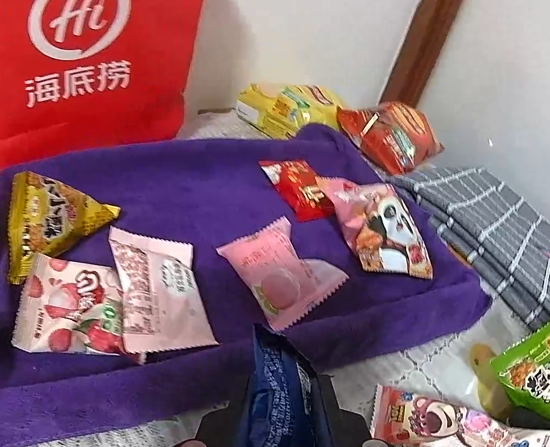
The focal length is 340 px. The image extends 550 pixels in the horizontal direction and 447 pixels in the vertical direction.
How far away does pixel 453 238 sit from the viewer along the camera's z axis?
30.6 centimetres

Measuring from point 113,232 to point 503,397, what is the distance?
28.2cm

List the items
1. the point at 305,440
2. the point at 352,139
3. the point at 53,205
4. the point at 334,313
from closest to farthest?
the point at 305,440 → the point at 53,205 → the point at 334,313 → the point at 352,139

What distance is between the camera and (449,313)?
0.199m

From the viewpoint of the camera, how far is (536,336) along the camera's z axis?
0.153 meters

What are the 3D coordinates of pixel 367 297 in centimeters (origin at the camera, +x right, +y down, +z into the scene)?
(6.3, 4.9, 22.0)

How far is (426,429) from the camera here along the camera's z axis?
0.443 feet

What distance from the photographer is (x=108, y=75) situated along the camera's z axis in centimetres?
25.4

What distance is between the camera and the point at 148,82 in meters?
0.283

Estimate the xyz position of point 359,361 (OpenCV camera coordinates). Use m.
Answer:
(0.051, 0.081, 0.183)

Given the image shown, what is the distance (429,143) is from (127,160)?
41.2 centimetres

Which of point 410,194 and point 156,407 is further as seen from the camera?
point 410,194

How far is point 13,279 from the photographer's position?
16.0 cm

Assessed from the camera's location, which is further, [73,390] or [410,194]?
[410,194]

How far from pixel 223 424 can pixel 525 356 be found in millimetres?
182

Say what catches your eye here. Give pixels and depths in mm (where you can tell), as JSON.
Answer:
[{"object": "lace tablecloth", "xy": [80, 445]}, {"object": "pink bear-print wrapper", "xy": [463, 431], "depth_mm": 131}, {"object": "dark blue snack packet", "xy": [282, 439], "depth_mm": 84}, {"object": "purple towel", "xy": [156, 204], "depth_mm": 252}]

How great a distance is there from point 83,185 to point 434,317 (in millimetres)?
277

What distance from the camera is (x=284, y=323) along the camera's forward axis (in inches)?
7.31
